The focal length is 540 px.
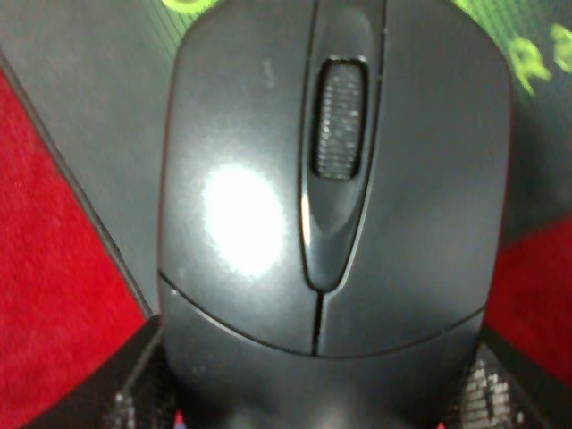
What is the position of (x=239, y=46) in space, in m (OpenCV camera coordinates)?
(-0.008, -0.027, 0.087)

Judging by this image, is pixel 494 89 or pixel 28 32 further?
pixel 28 32

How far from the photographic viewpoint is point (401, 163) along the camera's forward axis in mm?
87

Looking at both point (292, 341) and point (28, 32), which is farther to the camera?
point (28, 32)

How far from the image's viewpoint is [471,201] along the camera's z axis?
0.292 ft

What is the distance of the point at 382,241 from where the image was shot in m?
0.088

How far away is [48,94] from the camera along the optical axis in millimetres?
226

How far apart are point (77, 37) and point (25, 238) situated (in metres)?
0.089

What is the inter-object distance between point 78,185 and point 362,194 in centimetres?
17.8

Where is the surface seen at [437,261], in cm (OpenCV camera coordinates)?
(2.5, 0.8, 9.0)

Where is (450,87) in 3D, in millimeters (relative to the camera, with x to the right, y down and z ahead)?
(26, -20, 87)

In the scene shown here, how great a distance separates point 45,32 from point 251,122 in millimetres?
174

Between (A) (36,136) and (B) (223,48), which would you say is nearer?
(B) (223,48)

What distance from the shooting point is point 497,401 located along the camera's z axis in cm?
10.6

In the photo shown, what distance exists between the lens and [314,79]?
8.5cm

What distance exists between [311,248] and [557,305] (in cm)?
18.2

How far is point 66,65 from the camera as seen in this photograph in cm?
22.3

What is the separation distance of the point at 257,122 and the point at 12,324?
0.211 meters

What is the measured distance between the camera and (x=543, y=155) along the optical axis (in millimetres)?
216

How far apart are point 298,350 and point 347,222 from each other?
0.023 m

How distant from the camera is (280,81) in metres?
0.086
